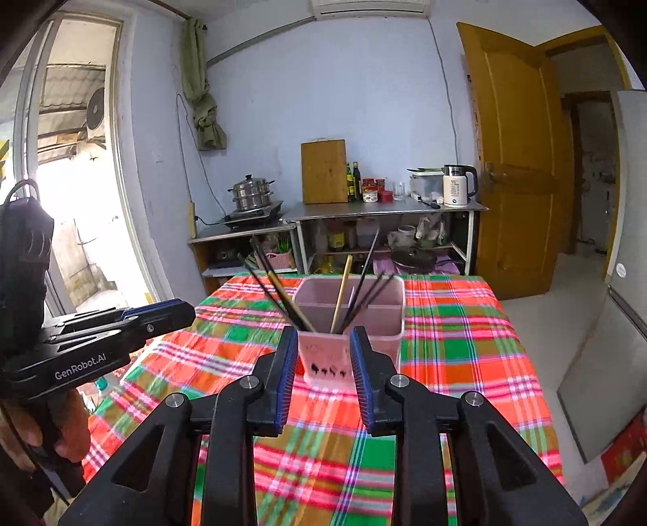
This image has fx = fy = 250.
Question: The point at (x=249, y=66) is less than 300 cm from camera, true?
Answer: Yes

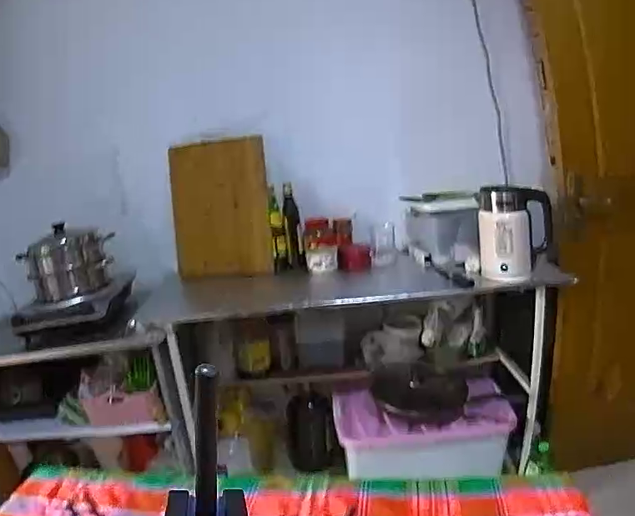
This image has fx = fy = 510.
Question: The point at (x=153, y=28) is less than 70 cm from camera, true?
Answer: No

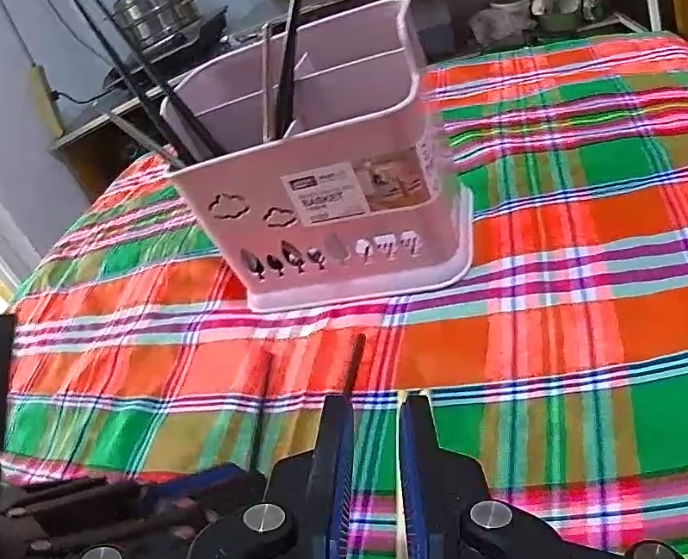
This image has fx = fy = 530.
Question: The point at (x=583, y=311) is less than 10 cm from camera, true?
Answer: No

